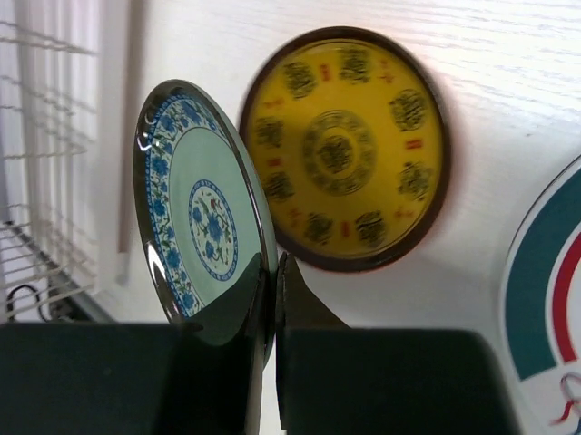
In camera coordinates, the spot at 113,24 has a depth of 302 mm.
In camera coordinates, the spot at 78,33 has a depth of 369 mm.
In camera coordinates, the spot at 329,85 has a depth of 221 mm.
In camera coordinates, the spot at 181,292 has a depth of 223 mm.
In camera coordinates, the spot at 334,130 has a depth of 228 mm.
In camera coordinates, the spot at 510,320 has a depth of 172 mm.
From the spot at 510,320 to the spot at 181,292 it is 184 mm.
From where the picture was taken, the spot at 131,72 is about 344 mm away.
